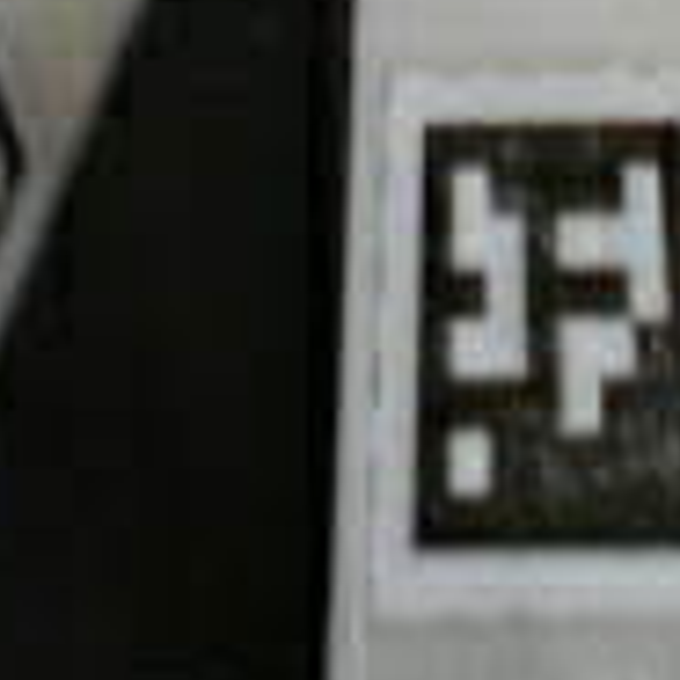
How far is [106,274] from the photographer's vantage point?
0.142 m

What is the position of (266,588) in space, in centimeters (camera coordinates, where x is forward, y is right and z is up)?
(12.9, -0.8, -1.5)

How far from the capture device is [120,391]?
13.8 centimetres

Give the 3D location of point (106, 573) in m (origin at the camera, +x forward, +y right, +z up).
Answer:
(0.132, -0.025, -0.014)

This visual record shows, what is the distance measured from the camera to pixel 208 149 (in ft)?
0.474

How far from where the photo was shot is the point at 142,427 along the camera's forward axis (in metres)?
0.136

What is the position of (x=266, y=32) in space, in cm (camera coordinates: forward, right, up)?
(14.8, -0.9, 2.2)

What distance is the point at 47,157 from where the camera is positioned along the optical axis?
0.141 m

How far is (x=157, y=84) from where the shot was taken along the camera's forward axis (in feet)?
0.485

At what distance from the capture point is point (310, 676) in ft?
0.411

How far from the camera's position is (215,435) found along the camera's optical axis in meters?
0.135

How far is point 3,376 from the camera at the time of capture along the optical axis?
0.460ft
